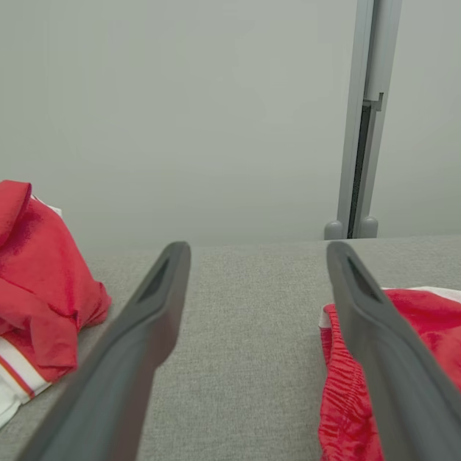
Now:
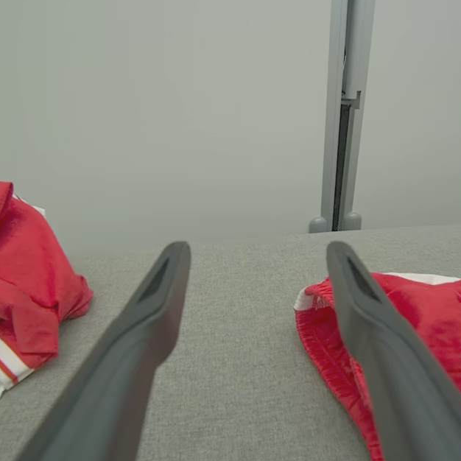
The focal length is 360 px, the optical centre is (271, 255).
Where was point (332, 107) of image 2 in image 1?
[353, 108]
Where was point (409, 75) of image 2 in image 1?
[433, 78]
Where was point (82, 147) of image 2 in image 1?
[97, 144]
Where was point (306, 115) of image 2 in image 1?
[327, 116]
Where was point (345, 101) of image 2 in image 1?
[367, 102]
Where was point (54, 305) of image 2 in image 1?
[72, 315]
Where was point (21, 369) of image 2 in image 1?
[38, 383]
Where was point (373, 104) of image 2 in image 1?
[395, 106]
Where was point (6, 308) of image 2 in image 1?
[25, 319]
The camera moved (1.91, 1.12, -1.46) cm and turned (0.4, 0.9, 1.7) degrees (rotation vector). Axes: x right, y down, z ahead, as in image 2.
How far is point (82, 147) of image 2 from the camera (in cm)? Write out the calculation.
Match in image 1: (97, 144)
Lens distortion: small
With the camera's turn undone = (97, 144) rotated by (-0.4, -0.9, -1.7) degrees = (87, 151)
Disparity in x = 87 - 82 = 5 px, too small to triangulate
Depth ~ 66.0 cm
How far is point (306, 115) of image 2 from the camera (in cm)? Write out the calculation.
Match in image 1: (327, 116)
Lens distortion: small
With the camera's turn undone = (327, 116) rotated by (-0.4, -0.9, -1.7) degrees = (317, 118)
Disparity in x = 317 - 306 = 11 px
Pixels from centre = 317 - 271 = 46 px
Depth = (focal length * move right - pixels from centre * move ahead) / disparity = (360 * 1.91 - 46 * (-1.46)) / 11 = (687.6 - (-67.16)) / 11 = 754.76 / 11 = 68.6 cm
